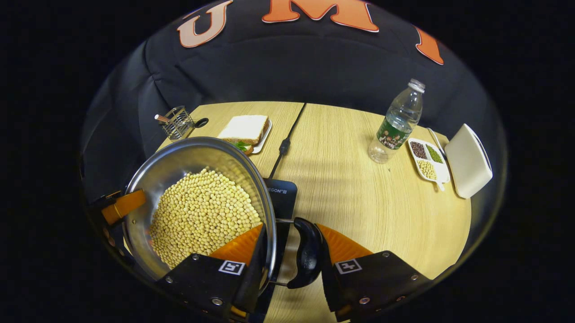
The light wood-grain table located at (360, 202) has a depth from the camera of 25 centimeters.
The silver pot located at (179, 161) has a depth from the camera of 18 centimeters.
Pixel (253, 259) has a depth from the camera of 8 centimeters.
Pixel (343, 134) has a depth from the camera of 36 centimeters.
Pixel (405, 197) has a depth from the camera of 24 centimeters.
